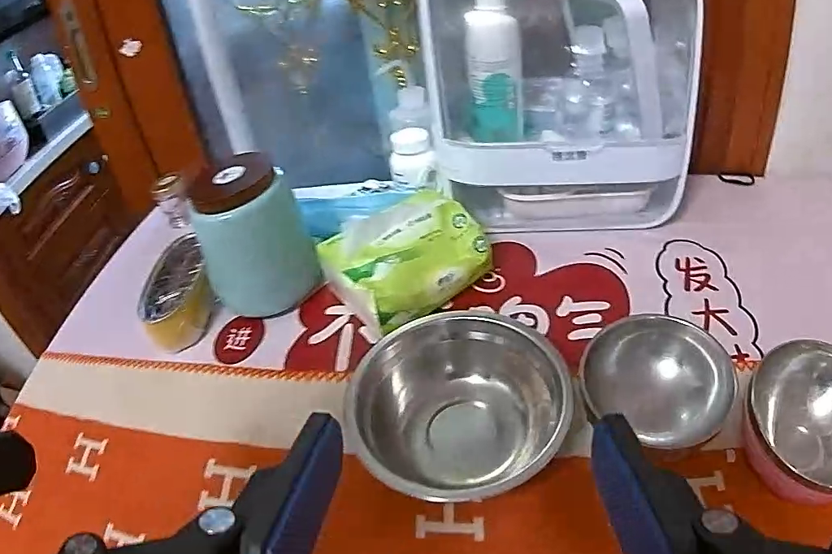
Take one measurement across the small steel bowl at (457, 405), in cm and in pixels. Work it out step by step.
Actual size ≈ 15.0 cm
Edges: (346, 417), (574, 394)
Apparent size = √((574 - 346)² + (417 - 394)²) = 229 px
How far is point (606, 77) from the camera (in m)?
0.419
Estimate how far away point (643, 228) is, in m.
0.511
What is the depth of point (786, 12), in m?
0.429
